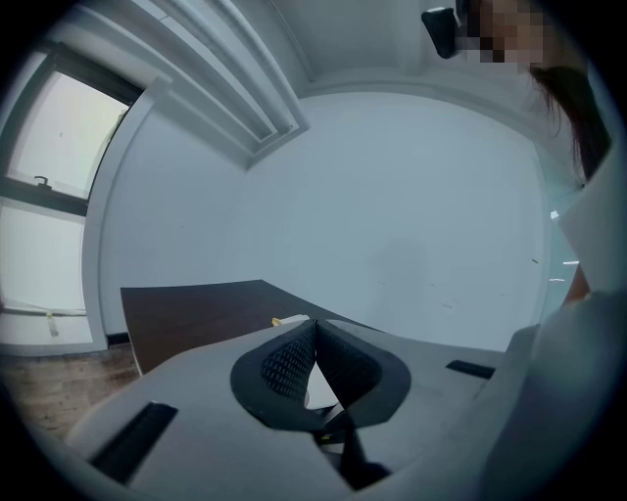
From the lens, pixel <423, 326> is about 68.6 cm away.
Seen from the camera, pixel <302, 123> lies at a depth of 106.0 cm.
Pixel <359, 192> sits 90.3 cm from the camera.
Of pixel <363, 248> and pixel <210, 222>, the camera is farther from pixel <210, 222>.
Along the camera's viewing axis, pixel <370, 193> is 87.6 cm out.
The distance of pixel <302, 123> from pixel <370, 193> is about 89.6 cm.
